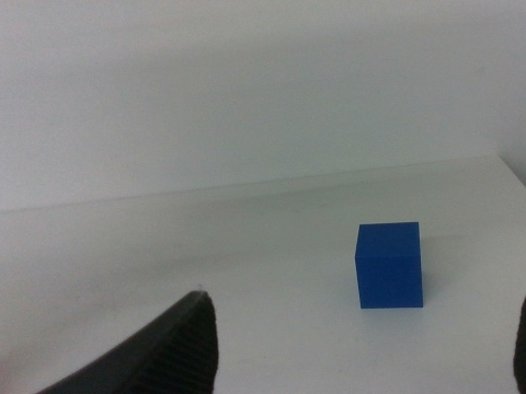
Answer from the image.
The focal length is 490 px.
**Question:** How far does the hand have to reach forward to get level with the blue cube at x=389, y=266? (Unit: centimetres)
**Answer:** approx. 23.1 centimetres

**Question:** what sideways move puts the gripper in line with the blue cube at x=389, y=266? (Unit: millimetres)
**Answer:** 31 millimetres right

